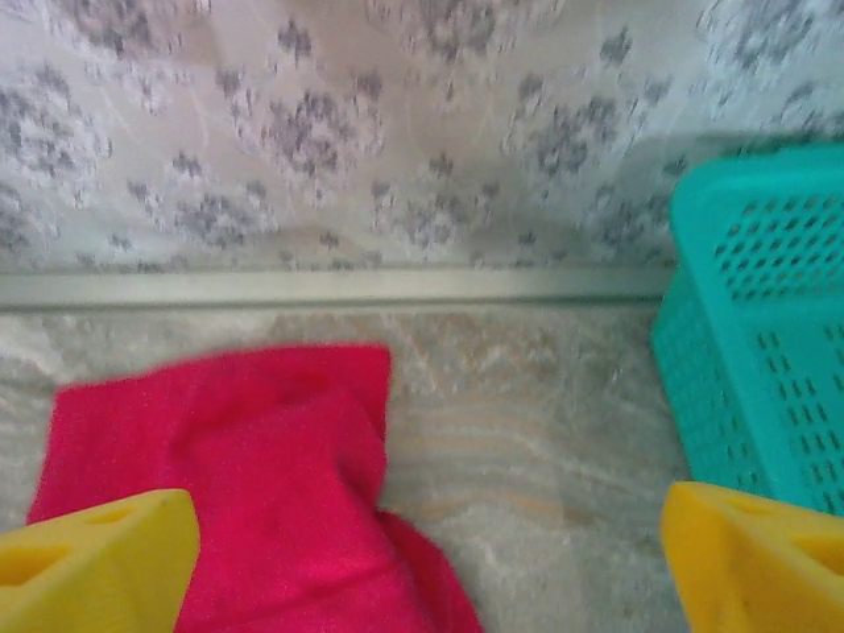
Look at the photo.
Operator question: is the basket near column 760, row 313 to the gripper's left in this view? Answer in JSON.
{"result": false}
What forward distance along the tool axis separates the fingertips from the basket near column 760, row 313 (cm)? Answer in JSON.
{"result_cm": 20.5}
